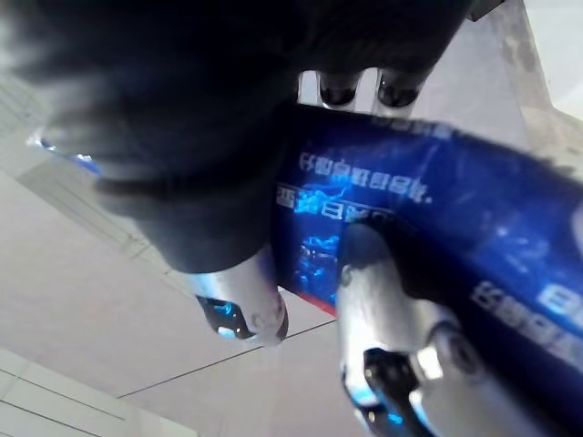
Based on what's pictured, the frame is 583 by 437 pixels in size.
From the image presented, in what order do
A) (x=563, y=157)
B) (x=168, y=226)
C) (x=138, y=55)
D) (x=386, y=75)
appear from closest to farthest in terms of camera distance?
(x=138, y=55) → (x=168, y=226) → (x=386, y=75) → (x=563, y=157)

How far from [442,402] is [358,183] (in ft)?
0.17

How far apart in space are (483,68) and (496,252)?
1.553 feet

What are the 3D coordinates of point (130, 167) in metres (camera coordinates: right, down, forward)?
(-0.031, -0.012, 0.056)

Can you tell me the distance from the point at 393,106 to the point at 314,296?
0.10m

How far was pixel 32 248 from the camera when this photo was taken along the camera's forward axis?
65.3cm

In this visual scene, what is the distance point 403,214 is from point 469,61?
458 mm

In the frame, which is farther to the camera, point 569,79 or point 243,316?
point 569,79

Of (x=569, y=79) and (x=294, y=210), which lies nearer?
(x=294, y=210)

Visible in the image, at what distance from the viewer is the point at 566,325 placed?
5.3 cm

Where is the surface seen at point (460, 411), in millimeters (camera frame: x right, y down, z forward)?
(33, 34, 50)

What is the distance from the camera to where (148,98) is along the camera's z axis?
47 millimetres

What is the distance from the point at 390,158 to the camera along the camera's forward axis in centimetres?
6.9

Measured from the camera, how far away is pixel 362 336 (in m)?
0.06

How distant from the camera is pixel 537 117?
1.180ft

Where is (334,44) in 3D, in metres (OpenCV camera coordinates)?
(0.011, -0.040, 0.060)

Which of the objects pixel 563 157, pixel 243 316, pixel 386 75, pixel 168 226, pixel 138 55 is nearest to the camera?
pixel 138 55

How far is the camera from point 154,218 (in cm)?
6.1

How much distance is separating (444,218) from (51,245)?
0.81 meters

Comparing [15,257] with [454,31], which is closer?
[454,31]

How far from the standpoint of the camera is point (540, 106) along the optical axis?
0.34 m

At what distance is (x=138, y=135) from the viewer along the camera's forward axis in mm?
51

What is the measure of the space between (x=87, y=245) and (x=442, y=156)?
744 mm
